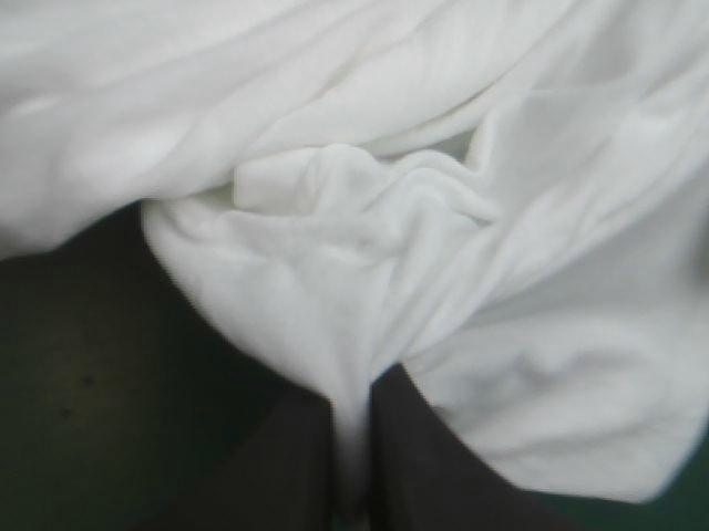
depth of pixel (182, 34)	155 mm
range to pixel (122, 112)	146 mm
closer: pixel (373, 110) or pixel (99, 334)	Pixel (373, 110)
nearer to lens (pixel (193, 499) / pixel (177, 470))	Pixel (193, 499)
